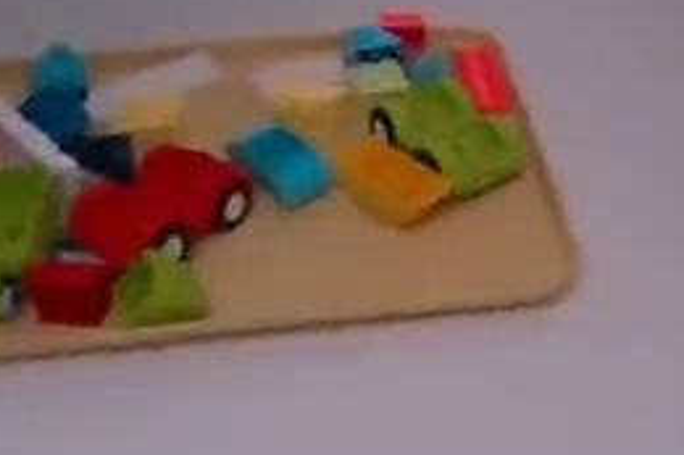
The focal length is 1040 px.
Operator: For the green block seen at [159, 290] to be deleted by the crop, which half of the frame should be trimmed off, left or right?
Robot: Left
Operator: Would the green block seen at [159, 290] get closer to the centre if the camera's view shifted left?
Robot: Yes
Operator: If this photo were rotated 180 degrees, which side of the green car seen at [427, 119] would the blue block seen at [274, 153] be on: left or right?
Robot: Right
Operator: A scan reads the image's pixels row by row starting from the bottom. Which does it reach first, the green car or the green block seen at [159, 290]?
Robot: The green block
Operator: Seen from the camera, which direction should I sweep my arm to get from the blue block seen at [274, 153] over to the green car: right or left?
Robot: Right
